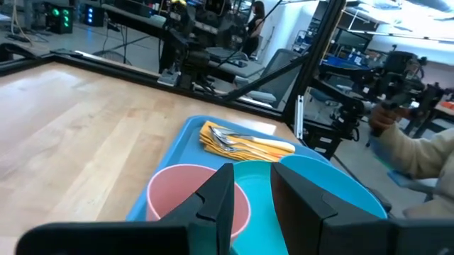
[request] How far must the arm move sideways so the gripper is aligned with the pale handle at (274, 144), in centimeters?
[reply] 9.2 cm right or so.
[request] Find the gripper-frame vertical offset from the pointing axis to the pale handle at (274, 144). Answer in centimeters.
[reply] Go 15.2 cm down.
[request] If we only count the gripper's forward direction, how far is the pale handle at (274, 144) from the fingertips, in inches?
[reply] Around 15.0 in to go.
